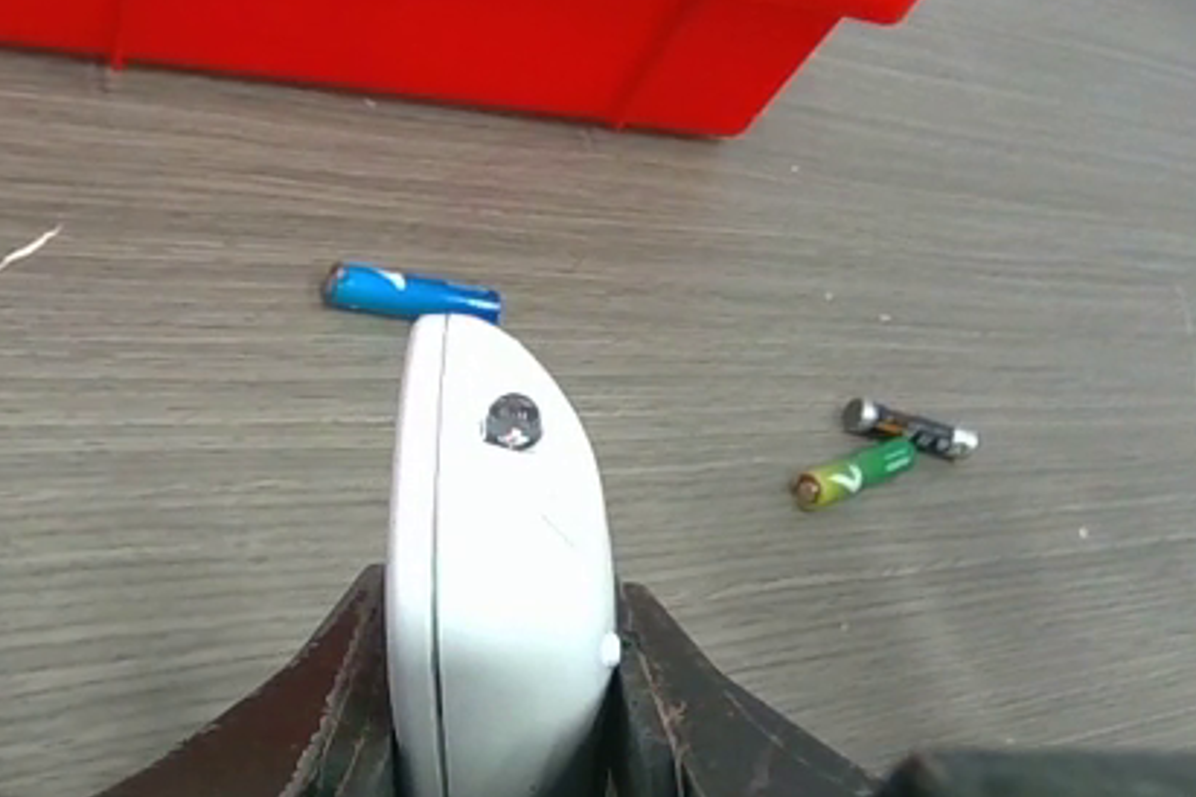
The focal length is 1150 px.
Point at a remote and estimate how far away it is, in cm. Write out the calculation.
Position in the image: (501, 452)
Endpoints: (397, 738), (600, 738)
Size in the image = 600 − 397 = 203 px
True size ≈ 1.9 cm
Depth = focal length × true size / size in the image = 1150 × 1.9 / 203 = 10.8 cm
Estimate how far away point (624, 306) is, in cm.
31.6
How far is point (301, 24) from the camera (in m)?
0.281
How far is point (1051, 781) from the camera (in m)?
0.035
